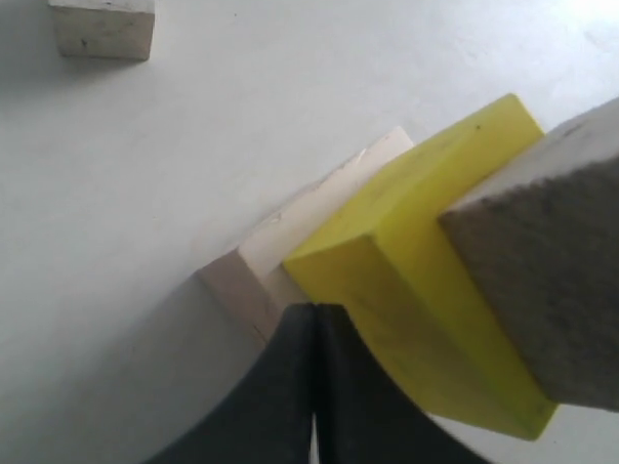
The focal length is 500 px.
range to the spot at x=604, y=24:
36 cm
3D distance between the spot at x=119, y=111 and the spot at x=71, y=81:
2 cm
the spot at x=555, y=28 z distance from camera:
34 cm
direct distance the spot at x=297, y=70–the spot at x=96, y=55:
10 cm
